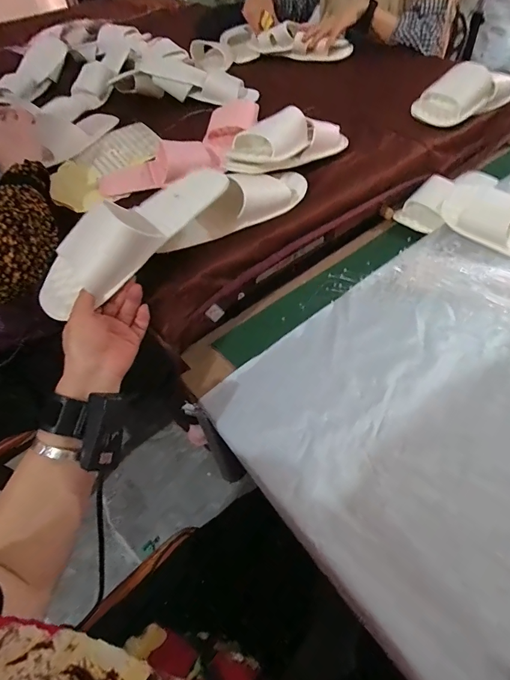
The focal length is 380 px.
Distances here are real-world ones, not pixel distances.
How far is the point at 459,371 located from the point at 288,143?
40.9 centimetres

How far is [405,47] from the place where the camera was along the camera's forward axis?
3.116ft

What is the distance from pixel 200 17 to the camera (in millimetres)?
1208

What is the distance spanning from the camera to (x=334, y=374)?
50.8 centimetres

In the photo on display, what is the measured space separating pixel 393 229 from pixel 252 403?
426 millimetres

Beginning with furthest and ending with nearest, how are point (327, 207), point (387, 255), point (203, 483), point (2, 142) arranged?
point (203, 483)
point (2, 142)
point (387, 255)
point (327, 207)

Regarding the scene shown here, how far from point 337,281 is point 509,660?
1.499 feet

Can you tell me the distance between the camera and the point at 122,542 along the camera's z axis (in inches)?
40.36

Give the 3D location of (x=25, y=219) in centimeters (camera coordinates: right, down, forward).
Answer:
(-30.0, -15.8, 49.5)

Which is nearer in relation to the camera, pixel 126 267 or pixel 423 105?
pixel 126 267

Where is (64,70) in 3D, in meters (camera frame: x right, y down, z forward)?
(-0.517, -0.732, 1.012)

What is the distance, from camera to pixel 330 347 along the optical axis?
532mm

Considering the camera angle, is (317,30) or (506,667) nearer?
(506,667)

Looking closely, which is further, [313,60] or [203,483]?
[203,483]

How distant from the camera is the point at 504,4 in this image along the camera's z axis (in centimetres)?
194.1

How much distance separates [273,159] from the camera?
0.554 metres

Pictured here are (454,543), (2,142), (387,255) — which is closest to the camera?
(454,543)

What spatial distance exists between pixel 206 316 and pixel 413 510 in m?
0.345

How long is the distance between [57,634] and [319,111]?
3.834ft

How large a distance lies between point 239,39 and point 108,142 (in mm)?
640

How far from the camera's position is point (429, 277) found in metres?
0.580

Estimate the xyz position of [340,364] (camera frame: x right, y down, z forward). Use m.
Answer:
(0.117, 0.034, 0.515)

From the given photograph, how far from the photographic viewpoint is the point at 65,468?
361mm
